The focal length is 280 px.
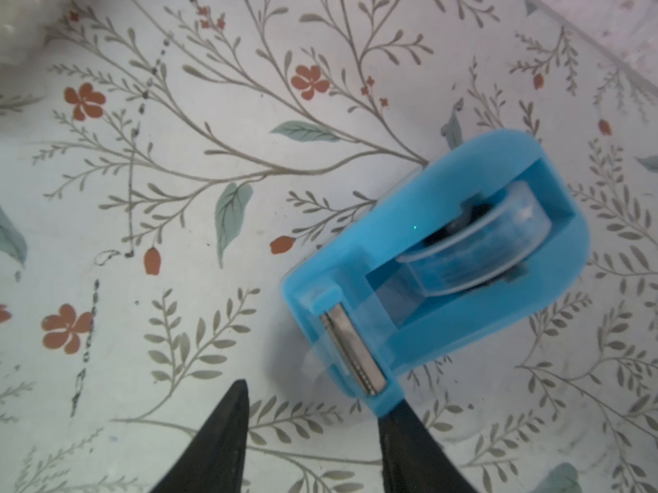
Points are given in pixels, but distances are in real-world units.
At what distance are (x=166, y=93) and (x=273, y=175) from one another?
0.175ft

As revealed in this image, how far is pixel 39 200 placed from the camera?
0.097m

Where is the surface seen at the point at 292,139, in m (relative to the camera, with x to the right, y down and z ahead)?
(-0.016, -0.043, 0.118)

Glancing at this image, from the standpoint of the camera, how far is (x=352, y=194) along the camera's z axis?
0.122 metres

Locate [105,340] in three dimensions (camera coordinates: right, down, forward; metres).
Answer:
(-0.084, 0.033, 0.099)

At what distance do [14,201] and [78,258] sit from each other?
3.0 cm

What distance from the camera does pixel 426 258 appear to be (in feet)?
0.271

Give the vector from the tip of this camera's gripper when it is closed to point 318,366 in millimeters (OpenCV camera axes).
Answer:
(1, -3, 20)

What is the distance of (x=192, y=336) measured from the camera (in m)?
0.106

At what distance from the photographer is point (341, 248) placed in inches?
3.78

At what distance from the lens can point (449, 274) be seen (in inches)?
3.20

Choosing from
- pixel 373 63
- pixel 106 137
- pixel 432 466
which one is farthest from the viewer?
pixel 373 63

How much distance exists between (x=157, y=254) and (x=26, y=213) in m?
0.048

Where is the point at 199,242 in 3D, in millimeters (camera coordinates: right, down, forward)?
(-52, -2, 108)

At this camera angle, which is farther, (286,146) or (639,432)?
(639,432)

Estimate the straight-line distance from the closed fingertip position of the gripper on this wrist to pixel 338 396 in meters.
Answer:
0.024

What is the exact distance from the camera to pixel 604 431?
0.143 meters

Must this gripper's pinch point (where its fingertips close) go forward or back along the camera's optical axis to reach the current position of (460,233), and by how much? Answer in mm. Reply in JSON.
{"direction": "back", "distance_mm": 17}

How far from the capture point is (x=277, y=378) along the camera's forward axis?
112 mm

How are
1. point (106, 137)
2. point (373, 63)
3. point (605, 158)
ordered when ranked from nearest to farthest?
point (106, 137)
point (373, 63)
point (605, 158)

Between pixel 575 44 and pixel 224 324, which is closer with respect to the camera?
pixel 224 324

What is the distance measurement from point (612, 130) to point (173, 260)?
8.88 inches

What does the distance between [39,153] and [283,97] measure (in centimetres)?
9.6

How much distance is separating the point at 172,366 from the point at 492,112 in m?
0.179

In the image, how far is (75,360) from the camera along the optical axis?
0.097 meters

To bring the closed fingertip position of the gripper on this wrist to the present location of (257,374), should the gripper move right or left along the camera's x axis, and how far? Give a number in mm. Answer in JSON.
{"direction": "left", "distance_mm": 24}

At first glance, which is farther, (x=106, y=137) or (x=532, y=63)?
(x=532, y=63)
